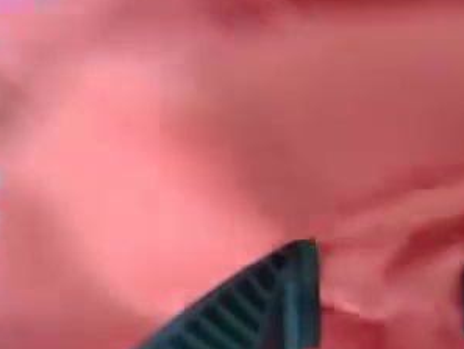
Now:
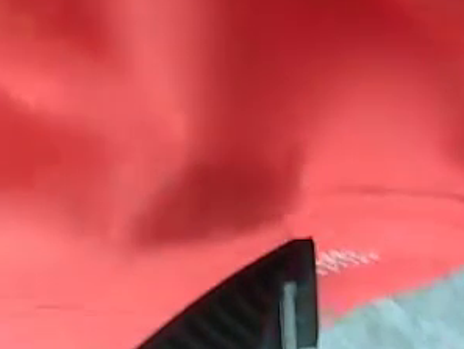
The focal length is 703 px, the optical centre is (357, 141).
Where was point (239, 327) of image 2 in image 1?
on the gripper
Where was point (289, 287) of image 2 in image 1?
on the gripper
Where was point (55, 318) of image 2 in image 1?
out of view
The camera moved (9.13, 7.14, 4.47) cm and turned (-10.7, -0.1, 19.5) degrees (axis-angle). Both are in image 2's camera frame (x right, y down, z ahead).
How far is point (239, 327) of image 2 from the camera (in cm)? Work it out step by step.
Match in image 1: it moves with the camera, so can't triangulate
Estimated depth ≈ 10.7 cm
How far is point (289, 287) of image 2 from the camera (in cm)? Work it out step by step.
Match in image 1: it moves with the camera, so can't triangulate
Estimated depth ≈ 12.0 cm
